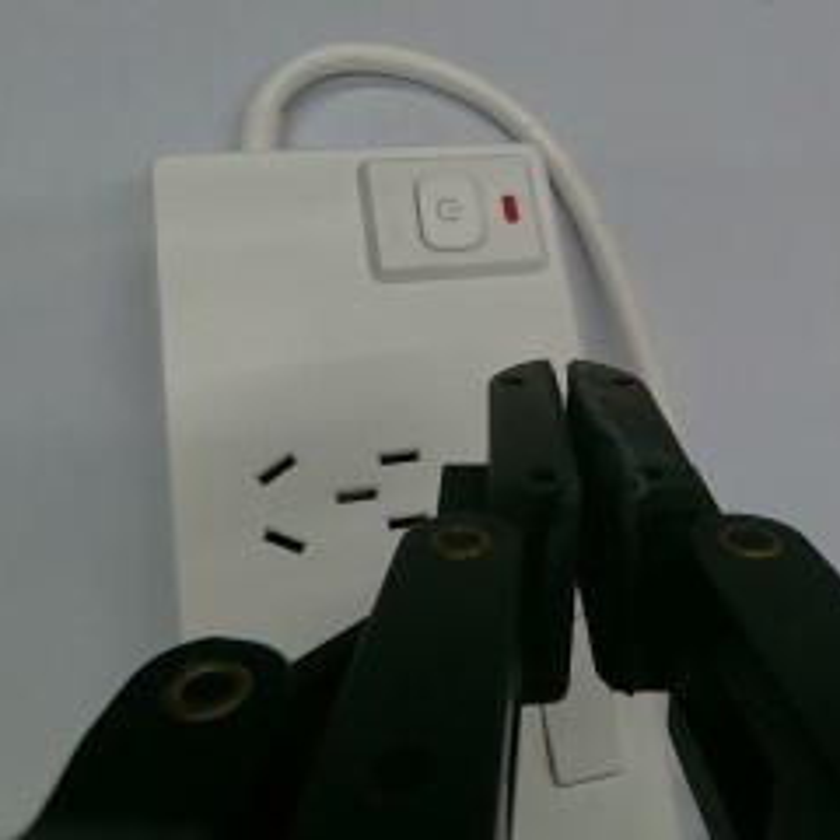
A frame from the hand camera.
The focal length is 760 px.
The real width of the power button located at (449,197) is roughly 0.013 meters.
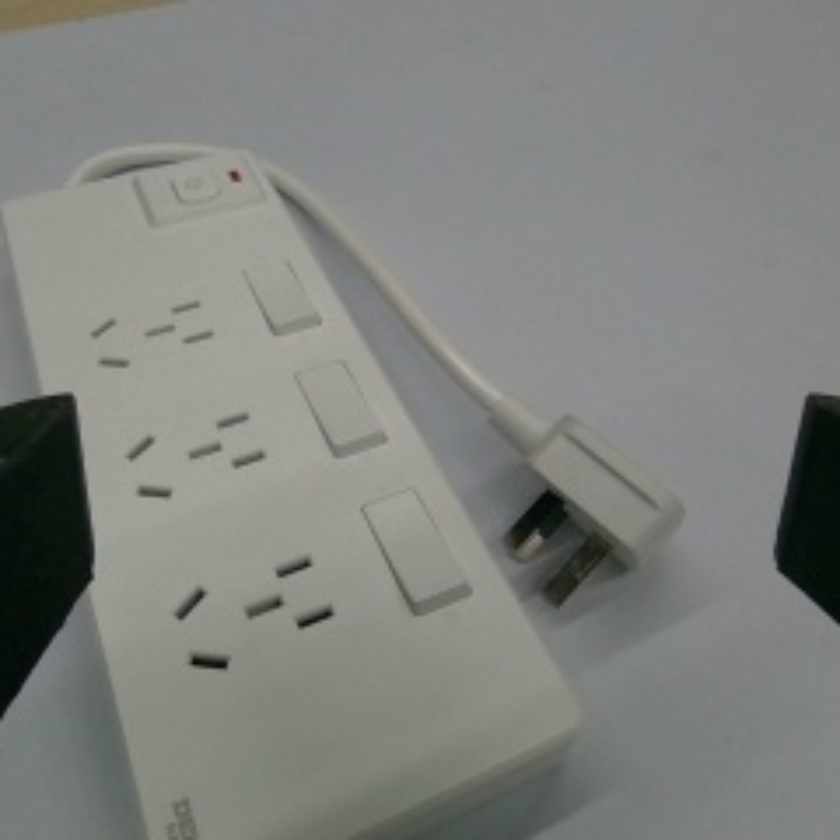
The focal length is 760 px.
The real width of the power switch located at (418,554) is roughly 0.012 meters.
